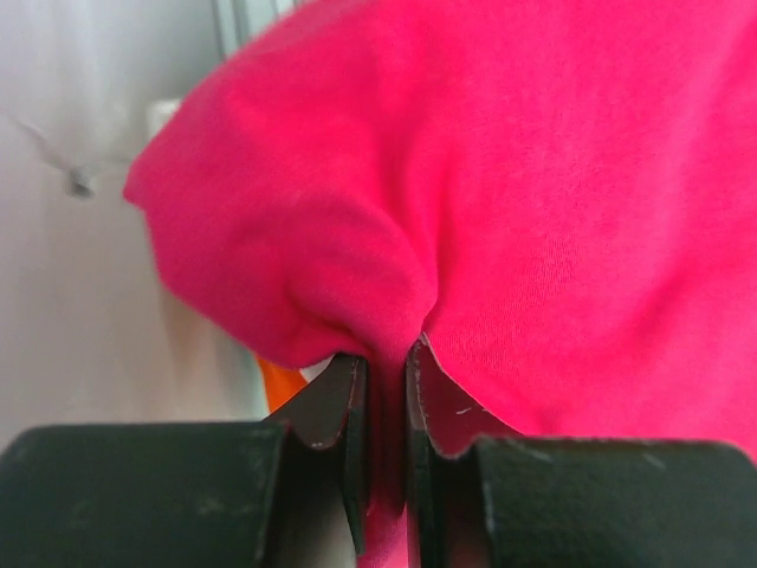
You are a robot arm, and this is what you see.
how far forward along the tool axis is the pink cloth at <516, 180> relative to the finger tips That'd be 28 millimetres.
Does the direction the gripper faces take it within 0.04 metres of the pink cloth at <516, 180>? no
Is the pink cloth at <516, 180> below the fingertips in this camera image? No.
